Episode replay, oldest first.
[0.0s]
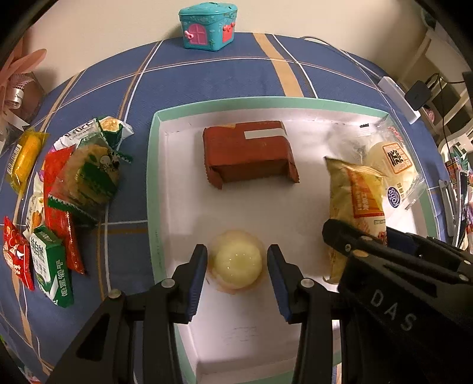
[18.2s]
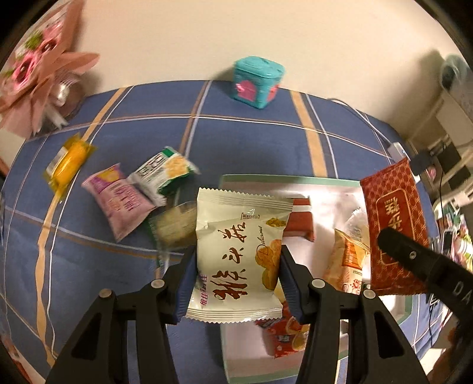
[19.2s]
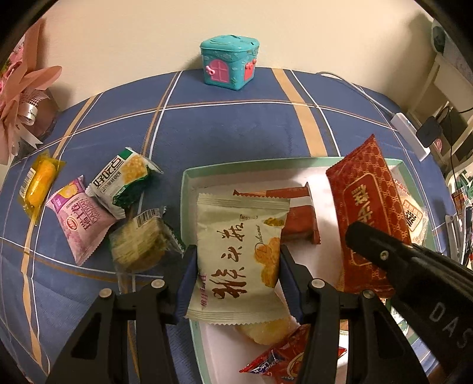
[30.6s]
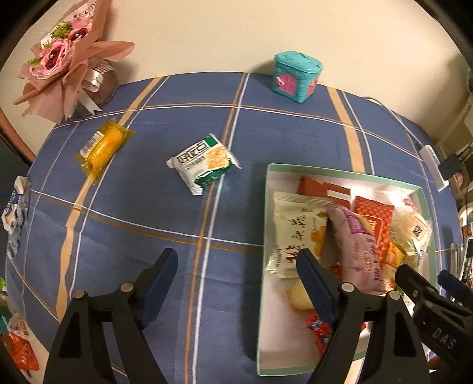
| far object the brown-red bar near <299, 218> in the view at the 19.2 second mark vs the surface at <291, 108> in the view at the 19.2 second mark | The surface at <291, 108> in the view at the 19.2 second mark. |
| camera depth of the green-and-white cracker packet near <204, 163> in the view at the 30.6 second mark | 21.0cm. |
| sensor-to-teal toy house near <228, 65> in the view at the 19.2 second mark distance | 21.6cm. |
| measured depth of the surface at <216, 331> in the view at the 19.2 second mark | 12.1cm. |
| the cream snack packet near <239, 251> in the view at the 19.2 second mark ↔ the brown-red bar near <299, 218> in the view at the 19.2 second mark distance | 6.0cm. |
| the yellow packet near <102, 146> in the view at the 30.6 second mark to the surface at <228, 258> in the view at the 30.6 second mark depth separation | 3.3cm. |
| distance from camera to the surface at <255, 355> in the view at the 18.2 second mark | 14.6cm. |
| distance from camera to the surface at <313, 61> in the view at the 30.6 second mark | 23.4cm. |
